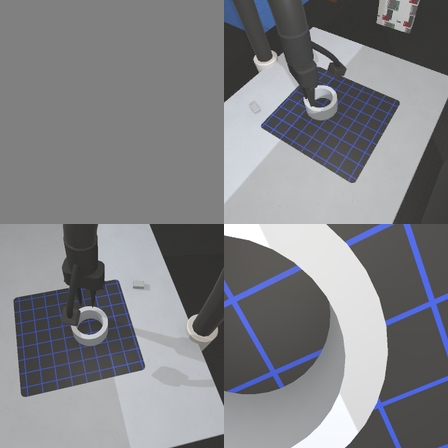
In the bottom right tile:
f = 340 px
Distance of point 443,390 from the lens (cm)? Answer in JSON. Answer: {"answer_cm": 17}
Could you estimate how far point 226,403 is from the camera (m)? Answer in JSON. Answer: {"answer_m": 0.15}
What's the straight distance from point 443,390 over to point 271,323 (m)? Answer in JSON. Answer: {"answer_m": 0.09}
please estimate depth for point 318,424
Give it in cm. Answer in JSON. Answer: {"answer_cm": 11}
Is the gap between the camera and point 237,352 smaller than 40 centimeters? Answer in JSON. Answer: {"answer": true}
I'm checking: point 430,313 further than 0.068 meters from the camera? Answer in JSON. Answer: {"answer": true}
